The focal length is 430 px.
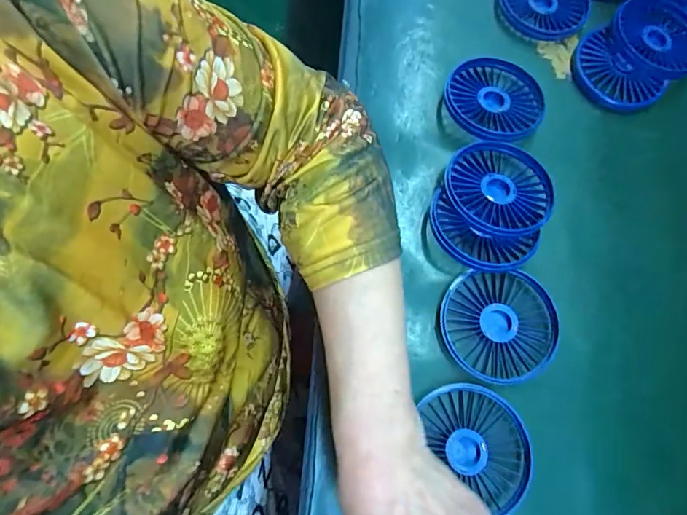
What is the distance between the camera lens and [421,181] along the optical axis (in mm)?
363

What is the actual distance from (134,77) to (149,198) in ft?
0.175

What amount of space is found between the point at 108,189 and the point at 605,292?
1.195 feet

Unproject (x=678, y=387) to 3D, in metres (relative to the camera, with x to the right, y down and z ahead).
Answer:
(0.267, 0.103, 0.331)

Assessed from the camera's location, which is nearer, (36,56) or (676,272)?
(36,56)

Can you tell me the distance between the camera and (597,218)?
366 mm

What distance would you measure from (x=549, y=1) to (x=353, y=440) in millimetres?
442

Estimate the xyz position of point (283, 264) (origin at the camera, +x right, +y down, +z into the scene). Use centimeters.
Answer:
(-7.8, 0.9, 56.6)

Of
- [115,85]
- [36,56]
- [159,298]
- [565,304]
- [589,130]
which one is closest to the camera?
[36,56]

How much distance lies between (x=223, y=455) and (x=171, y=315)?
154mm

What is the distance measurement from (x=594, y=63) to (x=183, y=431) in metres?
0.460

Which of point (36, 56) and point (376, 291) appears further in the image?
point (376, 291)

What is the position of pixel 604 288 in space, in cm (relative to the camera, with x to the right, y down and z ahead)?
(21.9, 2.6, 35.1)

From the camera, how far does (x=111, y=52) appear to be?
18.1cm

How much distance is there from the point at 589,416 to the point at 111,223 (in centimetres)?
35.2

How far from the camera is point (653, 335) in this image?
1.126ft

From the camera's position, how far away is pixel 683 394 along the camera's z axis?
0.329 metres

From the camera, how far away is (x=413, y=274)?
0.343 metres

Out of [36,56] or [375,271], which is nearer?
[36,56]

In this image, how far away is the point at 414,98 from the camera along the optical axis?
387mm

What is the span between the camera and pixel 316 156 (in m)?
0.261

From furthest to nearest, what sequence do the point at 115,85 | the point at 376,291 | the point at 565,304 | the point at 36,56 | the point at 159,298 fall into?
the point at 565,304
the point at 376,291
the point at 159,298
the point at 115,85
the point at 36,56

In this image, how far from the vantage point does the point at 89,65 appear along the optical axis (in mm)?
179
